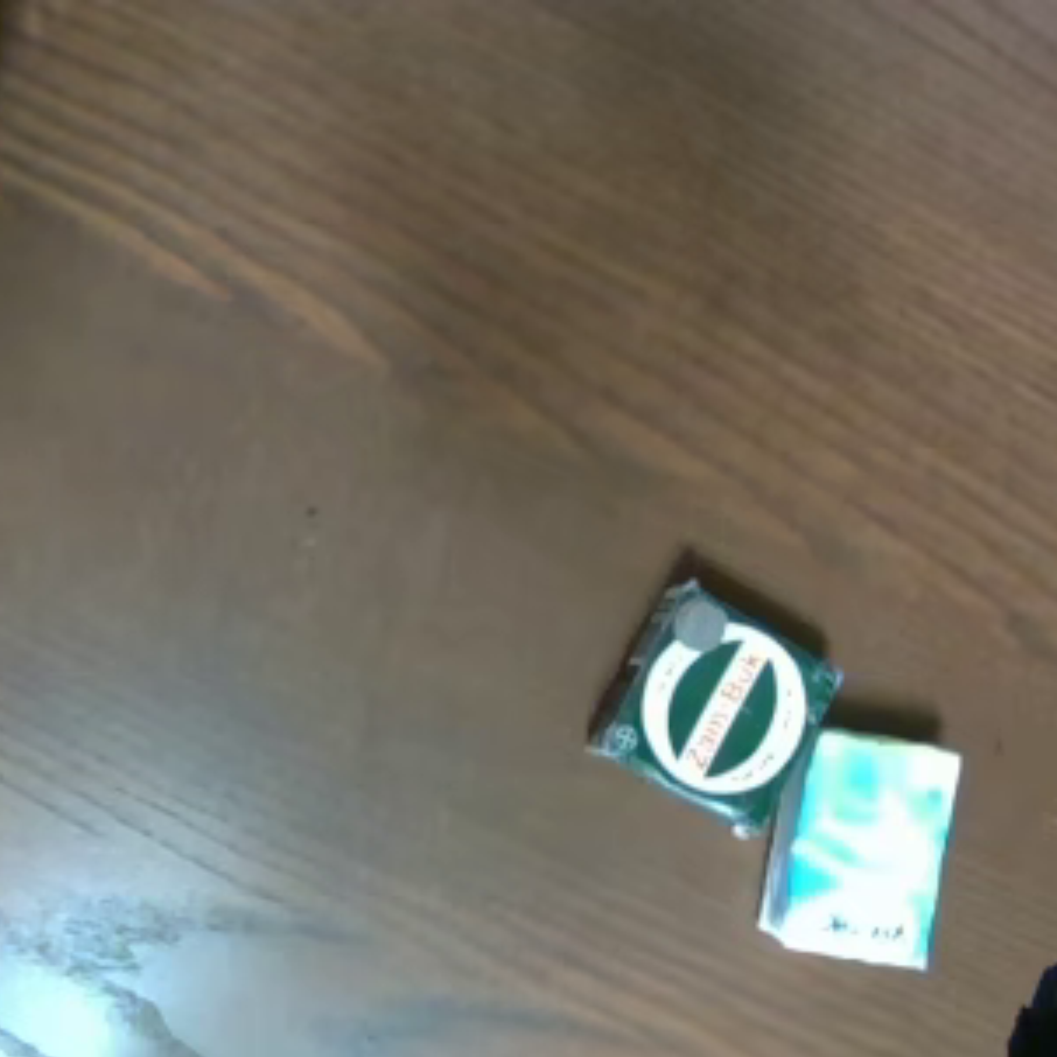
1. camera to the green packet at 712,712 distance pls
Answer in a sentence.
As far as I can tell, the green packet at 712,712 is 37.7 centimetres from the camera.
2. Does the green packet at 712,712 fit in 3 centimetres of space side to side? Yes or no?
No
